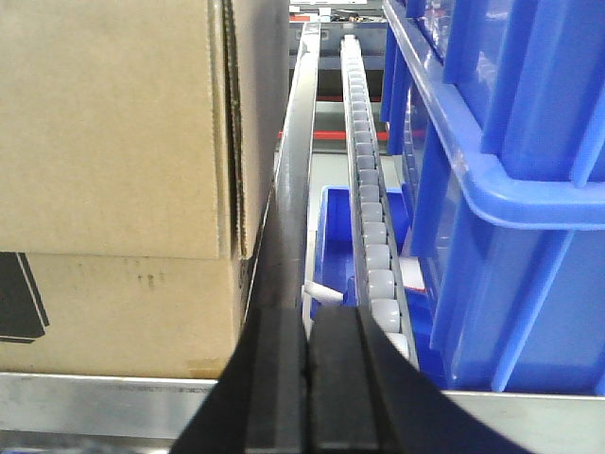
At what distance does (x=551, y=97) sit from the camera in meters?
0.201

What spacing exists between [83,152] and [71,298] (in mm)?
104

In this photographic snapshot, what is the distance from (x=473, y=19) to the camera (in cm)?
28.8

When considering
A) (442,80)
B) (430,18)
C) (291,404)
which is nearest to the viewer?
(291,404)

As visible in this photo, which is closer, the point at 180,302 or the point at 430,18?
the point at 180,302

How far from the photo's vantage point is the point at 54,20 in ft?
0.554

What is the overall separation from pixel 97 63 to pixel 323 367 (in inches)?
5.78

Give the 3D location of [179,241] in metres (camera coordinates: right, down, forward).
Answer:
(-0.056, 0.014, 0.215)

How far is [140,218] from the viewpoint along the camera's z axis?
208mm

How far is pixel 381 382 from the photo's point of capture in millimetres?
79

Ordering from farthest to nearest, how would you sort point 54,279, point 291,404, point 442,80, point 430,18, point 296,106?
point 296,106 > point 430,18 > point 442,80 > point 54,279 > point 291,404

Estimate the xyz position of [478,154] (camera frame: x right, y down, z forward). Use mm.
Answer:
(89, -28, 233)

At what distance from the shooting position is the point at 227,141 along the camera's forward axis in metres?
0.199

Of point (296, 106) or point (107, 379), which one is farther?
point (296, 106)

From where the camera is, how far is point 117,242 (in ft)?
0.712

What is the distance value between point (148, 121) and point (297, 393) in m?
0.140

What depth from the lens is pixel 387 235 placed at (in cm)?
47.7

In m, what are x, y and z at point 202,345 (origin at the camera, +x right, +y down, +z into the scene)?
(-0.059, 0.080, 0.278)

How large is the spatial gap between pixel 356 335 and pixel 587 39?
0.168 meters

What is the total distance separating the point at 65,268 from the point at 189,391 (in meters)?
0.108

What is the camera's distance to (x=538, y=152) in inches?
8.35

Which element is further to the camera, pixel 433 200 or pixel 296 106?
pixel 296 106

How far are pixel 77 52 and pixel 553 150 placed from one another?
20.3cm
